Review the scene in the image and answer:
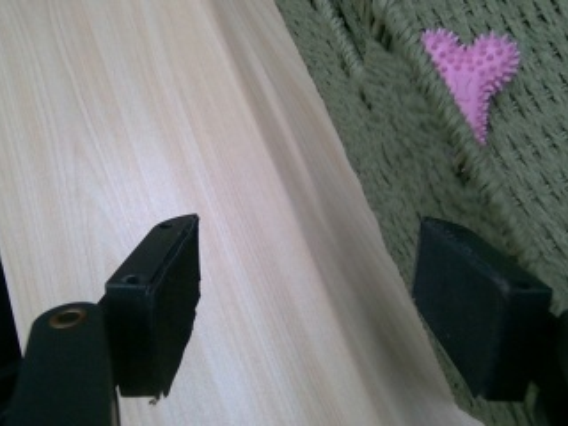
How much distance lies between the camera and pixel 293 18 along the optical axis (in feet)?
0.772

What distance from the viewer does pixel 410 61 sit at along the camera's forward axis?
0.384ft

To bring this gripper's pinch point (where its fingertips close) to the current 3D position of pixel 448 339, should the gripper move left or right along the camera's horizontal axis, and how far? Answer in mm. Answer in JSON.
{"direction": "right", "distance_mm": 32}

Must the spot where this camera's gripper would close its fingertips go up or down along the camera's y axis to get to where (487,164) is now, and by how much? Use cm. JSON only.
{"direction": "up", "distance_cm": 2.0}

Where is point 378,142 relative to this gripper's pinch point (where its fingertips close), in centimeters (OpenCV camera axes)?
(3.7, -3.7, 5.7)

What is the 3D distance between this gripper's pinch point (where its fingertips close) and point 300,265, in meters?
0.114

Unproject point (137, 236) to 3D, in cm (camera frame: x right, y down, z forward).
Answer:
(-9.1, 1.5, 23.7)

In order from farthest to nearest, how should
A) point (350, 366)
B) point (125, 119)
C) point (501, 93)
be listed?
1. point (125, 119)
2. point (501, 93)
3. point (350, 366)

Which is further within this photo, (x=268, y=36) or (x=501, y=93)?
(x=268, y=36)

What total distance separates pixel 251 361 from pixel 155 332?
0.157 metres

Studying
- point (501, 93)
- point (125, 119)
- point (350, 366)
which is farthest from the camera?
point (125, 119)

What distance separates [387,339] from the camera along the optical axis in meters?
0.210

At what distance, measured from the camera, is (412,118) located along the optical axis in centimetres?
12.9

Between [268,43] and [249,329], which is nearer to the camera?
[249,329]

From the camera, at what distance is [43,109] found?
10.43 inches

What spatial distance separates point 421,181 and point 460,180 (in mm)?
23

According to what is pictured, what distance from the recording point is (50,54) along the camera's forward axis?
27.6 cm

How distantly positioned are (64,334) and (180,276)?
2.6 centimetres

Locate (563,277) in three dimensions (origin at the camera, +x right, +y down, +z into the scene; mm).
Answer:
(146, 34, 205)

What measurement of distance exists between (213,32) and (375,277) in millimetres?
197

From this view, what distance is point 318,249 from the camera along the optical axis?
0.225 m

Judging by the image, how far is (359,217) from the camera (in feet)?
0.746

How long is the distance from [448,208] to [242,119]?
0.552 feet

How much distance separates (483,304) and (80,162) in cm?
25.4

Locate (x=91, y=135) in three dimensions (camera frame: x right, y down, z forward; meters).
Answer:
(-0.131, -0.053, 0.256)

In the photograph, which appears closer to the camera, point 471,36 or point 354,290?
point 354,290

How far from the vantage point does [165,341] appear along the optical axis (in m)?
0.074
